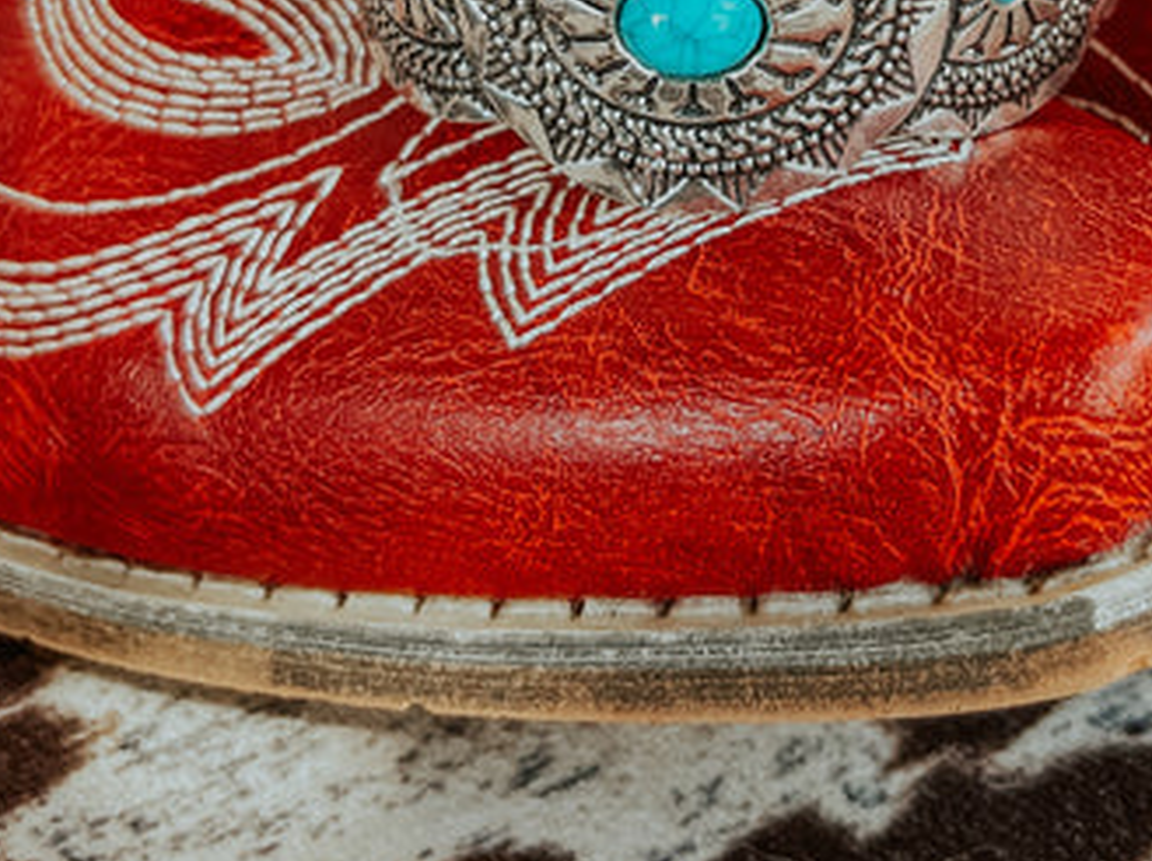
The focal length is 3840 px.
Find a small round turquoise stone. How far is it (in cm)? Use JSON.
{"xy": [691, 22], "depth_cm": 33.9}
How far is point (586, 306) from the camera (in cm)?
33.6
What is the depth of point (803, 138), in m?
0.343
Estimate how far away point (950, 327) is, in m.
0.329
